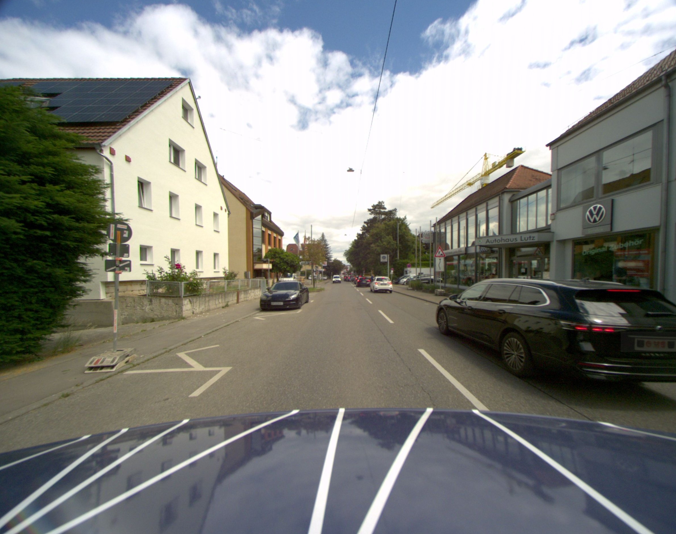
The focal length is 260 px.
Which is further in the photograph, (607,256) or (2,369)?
(607,256)

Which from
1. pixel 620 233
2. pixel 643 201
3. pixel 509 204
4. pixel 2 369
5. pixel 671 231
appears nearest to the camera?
pixel 2 369

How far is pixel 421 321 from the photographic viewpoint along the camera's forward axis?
326 inches

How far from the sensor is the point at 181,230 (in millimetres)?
13991

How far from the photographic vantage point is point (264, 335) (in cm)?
764

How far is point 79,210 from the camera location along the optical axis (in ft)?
15.2

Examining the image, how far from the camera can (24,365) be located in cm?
453

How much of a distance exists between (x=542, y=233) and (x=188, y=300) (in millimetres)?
15808

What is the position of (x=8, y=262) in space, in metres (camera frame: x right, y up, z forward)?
(-5.11, 0.06, 4.14)

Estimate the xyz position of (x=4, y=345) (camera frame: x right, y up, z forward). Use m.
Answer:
(-5.44, -1.28, 4.28)

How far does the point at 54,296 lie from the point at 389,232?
53438mm

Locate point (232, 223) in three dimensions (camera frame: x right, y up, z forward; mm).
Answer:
(-10062, 4109, 25202)

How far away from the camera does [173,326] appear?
8.99m

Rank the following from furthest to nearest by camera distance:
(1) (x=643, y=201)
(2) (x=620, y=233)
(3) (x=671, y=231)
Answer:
(2) (x=620, y=233) → (1) (x=643, y=201) → (3) (x=671, y=231)

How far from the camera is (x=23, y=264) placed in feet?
14.2

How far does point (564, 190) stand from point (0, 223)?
1743 centimetres

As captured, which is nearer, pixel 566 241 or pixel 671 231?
pixel 671 231

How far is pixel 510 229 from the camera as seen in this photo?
51.6ft

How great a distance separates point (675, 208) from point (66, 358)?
1630 cm

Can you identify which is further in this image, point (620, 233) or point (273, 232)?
point (273, 232)

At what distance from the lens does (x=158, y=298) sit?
9.91 m

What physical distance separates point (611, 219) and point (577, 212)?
164 cm

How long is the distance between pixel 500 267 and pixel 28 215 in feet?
63.0
